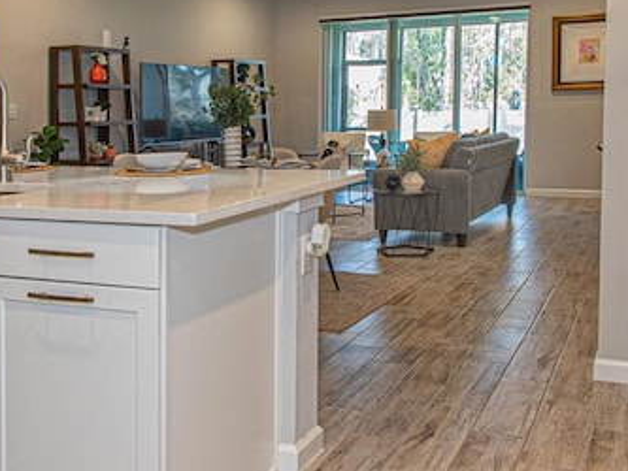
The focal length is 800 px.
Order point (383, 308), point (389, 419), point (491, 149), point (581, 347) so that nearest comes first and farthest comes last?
point (389, 419) → point (581, 347) → point (383, 308) → point (491, 149)

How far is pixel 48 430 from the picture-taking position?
81.8 inches

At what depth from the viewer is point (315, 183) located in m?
2.51

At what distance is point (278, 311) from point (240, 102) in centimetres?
170

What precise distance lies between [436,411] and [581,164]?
24.2 feet

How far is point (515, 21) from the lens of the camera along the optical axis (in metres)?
10.1

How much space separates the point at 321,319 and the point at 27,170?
1.77 meters

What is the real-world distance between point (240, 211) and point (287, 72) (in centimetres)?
958

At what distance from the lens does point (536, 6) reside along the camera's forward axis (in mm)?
9686

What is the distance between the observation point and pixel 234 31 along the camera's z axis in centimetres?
1029

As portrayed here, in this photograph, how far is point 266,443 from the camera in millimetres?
2491

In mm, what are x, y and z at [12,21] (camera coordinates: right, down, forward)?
(-2574, -1831, 6824)

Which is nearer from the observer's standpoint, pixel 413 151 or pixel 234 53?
pixel 413 151

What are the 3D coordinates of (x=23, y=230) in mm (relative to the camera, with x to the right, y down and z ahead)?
(-728, -14, 2042)

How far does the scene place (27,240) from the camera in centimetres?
204

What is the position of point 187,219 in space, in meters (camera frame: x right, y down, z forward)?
(-0.28, -0.04, 1.80)

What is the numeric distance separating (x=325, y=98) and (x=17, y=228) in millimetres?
9392

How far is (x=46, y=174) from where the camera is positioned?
3.16 metres

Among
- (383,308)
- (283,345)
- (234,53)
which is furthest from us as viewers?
(234,53)

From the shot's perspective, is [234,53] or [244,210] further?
[234,53]

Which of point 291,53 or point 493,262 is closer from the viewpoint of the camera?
point 493,262

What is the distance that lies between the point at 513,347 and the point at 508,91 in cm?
697

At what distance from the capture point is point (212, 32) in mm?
9779
